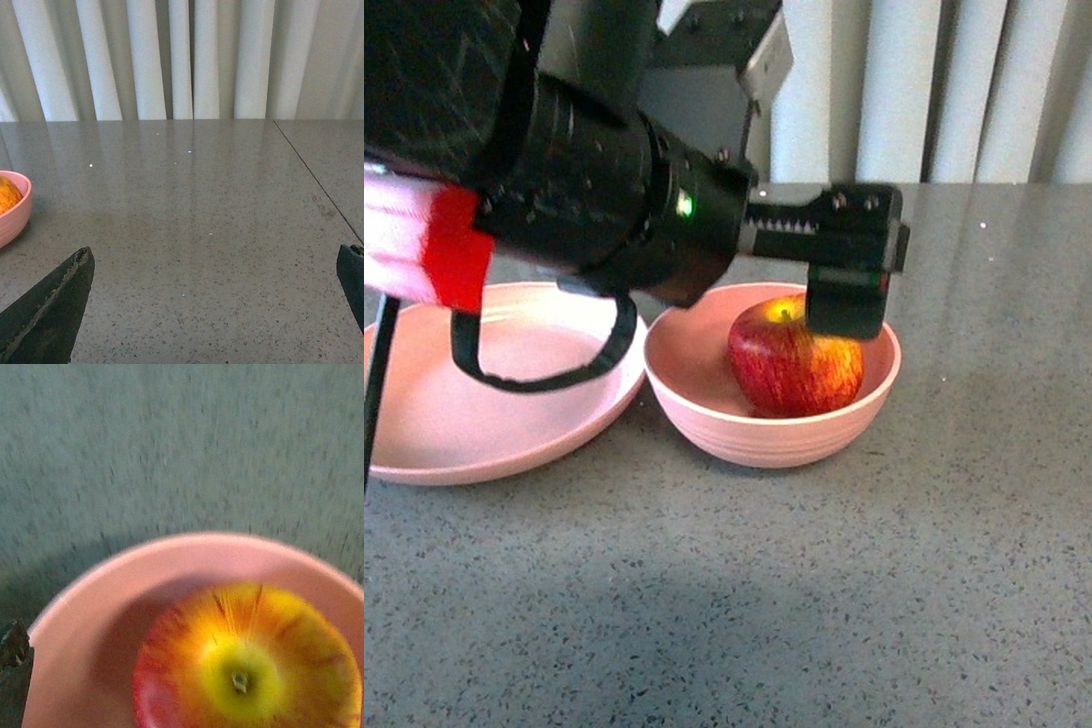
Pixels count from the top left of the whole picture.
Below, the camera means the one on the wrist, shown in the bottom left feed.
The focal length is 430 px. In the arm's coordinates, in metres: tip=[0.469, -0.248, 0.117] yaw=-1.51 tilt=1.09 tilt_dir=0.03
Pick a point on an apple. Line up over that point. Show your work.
Apple: pixel (248, 687)
Spot straight below the gripper: (187, 653)
Gap right in the image ≈ 0.015 m
Gap up in the image ≈ -0.009 m
Image right, in the arm's axes = (cos(yaw), sin(yaw)) = (cos(-1.51), sin(-1.51)) = (0.061, -0.998)
Image up, in the arm's axes = (-sin(yaw), cos(yaw)) = (0.998, 0.061)
Move = gap right * image right + gap up * image up = 0.015 * (0.061, -0.998) + (-0.009) * (0.998, 0.061) = (-0.008, -0.016) m
New position = tip + move = (0.469, -0.248) + (-0.008, -0.016) = (0.461, -0.264) m
Length of the move = sqrt((-0.008)^2 + (-0.016)^2) = 0.018 m
Lined up before moving (within 0.02 m)? 0.018 < 0.02, so yes
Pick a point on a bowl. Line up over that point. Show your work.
Bowl: pixel (87, 649)
Spot straight below the gripper: (187, 653)
Gap right in the image ≈ -0.031 m
Gap up in the image ≈ 0.009 m
Image right, in the arm's axes = (cos(yaw), sin(yaw)) = (cos(-1.51), sin(-1.51)) = (0.061, -0.998)
Image up, in the arm's axes = (-sin(yaw), cos(yaw)) = (0.998, 0.061)
Move = gap right * image right + gap up * image up = -0.031 * (0.061, -0.998) + 0.009 * (0.998, 0.061) = (0.007, 0.031) m
New position = tip + move = (0.469, -0.248) + (0.007, 0.031) = (0.476, -0.217) m
Length of the move = sqrt(0.007^2 + 0.031^2) = 0.032 m
Lined up before moving (within 0.02 m)? 0.032 >= 0.02, so no
